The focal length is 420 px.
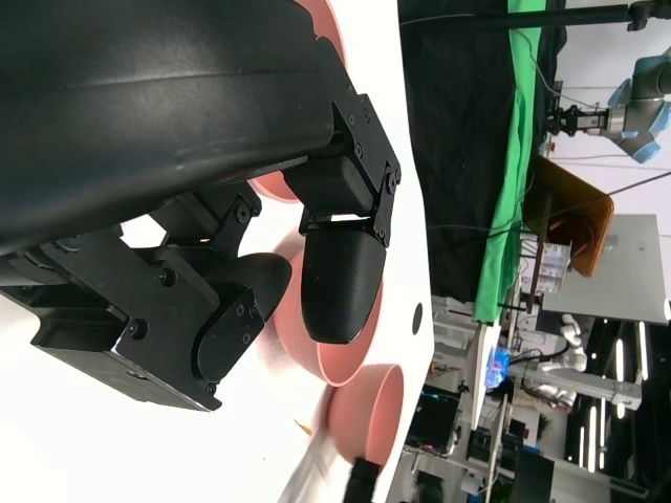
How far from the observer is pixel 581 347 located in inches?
100.59

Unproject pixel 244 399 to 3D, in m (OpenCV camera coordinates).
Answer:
(-0.069, 0.106, 0.297)

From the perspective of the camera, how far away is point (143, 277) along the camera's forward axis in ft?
0.271

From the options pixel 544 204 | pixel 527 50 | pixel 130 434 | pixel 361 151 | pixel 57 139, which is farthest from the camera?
pixel 544 204

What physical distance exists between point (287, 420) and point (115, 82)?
347 millimetres

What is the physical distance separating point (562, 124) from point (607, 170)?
90.2 centimetres

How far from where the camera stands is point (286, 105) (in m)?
0.086

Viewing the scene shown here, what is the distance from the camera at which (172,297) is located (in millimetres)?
89

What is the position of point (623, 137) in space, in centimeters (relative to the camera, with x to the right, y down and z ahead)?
(83.7, -33.8, 122.1)

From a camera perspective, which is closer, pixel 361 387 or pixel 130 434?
pixel 130 434

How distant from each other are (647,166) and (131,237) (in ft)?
7.358

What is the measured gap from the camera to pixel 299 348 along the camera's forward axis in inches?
11.66

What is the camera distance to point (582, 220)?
3.556 ft

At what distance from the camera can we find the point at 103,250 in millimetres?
75

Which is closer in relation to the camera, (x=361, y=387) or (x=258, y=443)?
(x=258, y=443)

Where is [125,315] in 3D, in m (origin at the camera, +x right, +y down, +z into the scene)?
(-0.042, 0.012, 0.080)

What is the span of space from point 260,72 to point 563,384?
9.804 feet

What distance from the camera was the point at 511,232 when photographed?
3.436 feet

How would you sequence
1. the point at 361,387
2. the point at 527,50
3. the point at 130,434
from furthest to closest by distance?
the point at 527,50 > the point at 361,387 > the point at 130,434

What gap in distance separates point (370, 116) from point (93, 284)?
0.088 metres

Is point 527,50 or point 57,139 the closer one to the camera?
point 57,139

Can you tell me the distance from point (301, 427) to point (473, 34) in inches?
27.90

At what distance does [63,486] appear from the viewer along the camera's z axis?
0.179 meters
